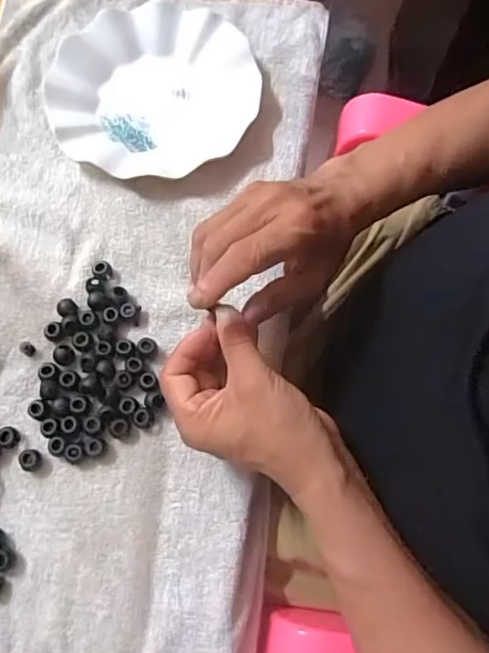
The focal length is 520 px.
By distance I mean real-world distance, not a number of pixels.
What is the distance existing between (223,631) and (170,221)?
1.015ft

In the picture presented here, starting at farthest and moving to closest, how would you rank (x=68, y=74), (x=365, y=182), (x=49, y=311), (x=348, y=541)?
1. (x=68, y=74)
2. (x=49, y=311)
3. (x=365, y=182)
4. (x=348, y=541)

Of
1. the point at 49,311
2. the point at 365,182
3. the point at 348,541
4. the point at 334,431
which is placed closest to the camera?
the point at 348,541

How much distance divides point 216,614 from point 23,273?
298 millimetres

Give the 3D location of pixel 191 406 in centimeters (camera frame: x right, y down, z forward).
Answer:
(-3.4, 5.1, 33.0)

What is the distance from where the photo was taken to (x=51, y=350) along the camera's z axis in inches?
16.05

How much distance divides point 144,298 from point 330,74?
0.88 meters

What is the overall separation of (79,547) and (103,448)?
6.9 centimetres

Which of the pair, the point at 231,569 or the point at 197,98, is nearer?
the point at 231,569

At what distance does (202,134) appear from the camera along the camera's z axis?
0.47 meters

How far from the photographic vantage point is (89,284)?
0.41 m

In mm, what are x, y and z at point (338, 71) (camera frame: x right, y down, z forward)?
(194, -527, 1104)

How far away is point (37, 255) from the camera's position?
0.43m

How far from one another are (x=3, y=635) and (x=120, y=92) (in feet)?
1.43

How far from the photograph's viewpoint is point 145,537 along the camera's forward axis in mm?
362

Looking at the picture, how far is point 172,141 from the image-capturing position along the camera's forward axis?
1.521 ft

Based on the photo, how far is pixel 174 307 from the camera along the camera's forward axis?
0.41 metres

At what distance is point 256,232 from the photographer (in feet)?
1.03

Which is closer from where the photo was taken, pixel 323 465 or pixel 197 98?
pixel 323 465

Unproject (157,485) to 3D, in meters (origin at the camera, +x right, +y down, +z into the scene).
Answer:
(-0.063, 0.115, 0.374)

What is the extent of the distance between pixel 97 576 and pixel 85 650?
45mm

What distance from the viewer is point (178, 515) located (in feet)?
1.21
